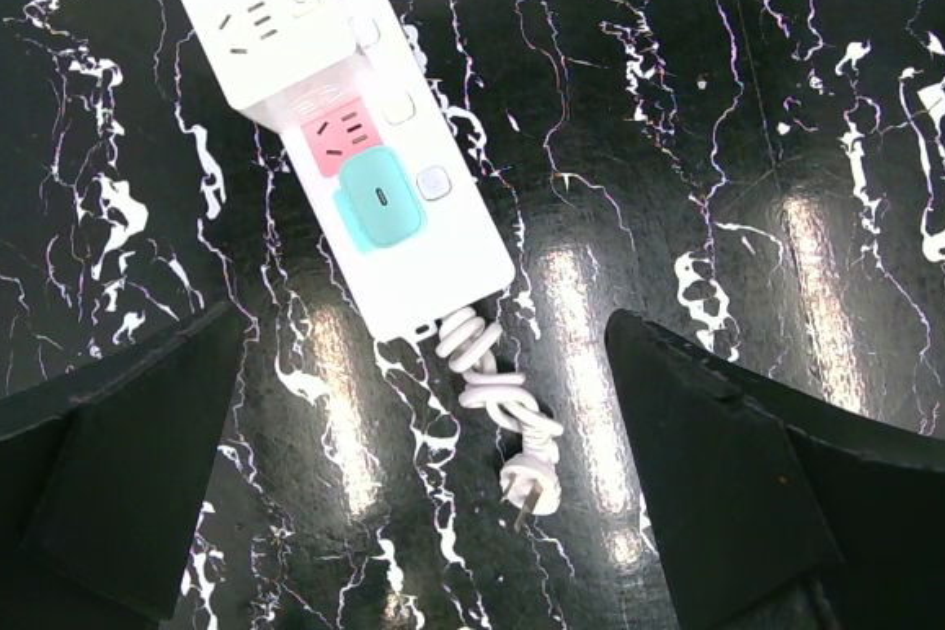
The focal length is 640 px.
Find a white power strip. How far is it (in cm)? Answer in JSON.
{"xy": [302, 38], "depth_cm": 25.7}
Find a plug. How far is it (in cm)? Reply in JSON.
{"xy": [531, 483], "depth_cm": 31.8}
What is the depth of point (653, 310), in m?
0.338
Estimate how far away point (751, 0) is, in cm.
33.8
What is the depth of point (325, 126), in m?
0.313
